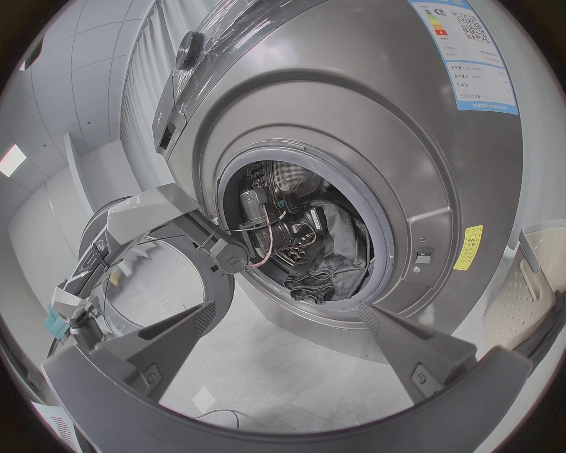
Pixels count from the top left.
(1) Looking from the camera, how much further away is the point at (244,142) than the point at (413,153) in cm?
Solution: ~9.1 centimeters
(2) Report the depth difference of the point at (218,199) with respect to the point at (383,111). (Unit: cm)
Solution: ~19.2 centimeters
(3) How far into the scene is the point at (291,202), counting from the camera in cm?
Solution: ~27.0 centimeters
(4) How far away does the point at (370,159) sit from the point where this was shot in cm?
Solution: ~11.6 centimeters
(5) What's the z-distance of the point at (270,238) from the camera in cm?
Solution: ~26.2 centimeters
